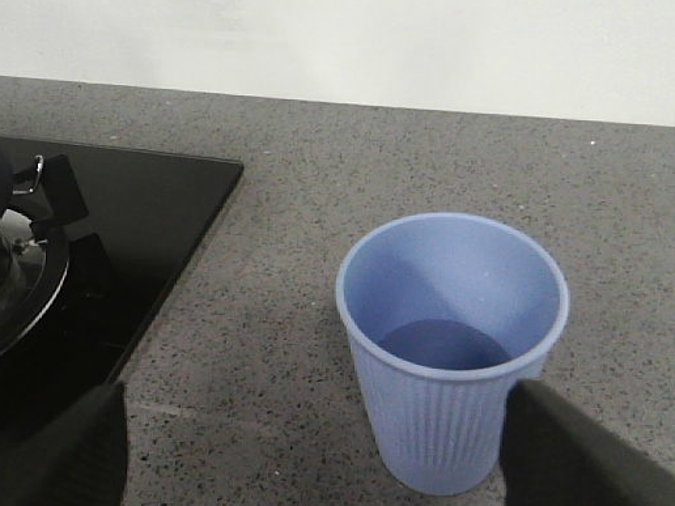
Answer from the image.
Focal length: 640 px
Q: Does the light blue ribbed cup at (x=448, y=268) lie closer than 30 centimetres to the tips of the claw? Return a boolean.
A: true
